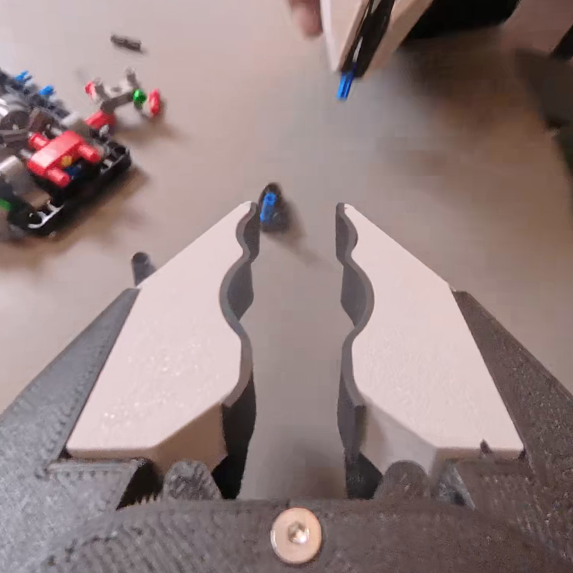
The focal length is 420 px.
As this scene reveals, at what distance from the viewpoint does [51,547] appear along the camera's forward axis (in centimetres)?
5.6

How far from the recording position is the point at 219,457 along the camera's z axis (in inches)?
3.02

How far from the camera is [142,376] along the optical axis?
77mm

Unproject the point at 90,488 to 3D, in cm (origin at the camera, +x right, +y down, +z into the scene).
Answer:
(-2.7, 2.7, 6.2)

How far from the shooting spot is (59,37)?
23.1 centimetres

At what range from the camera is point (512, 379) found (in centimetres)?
7.5

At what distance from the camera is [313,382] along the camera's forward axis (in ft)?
0.584

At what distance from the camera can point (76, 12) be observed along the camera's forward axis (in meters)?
0.241

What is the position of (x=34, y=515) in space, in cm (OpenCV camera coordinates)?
(-3.3, 2.9, 6.0)

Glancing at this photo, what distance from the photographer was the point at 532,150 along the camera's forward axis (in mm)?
256

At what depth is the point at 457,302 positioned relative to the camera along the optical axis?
0.091 metres

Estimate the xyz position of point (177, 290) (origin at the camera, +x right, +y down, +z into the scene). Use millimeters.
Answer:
(-24, 0, 95)
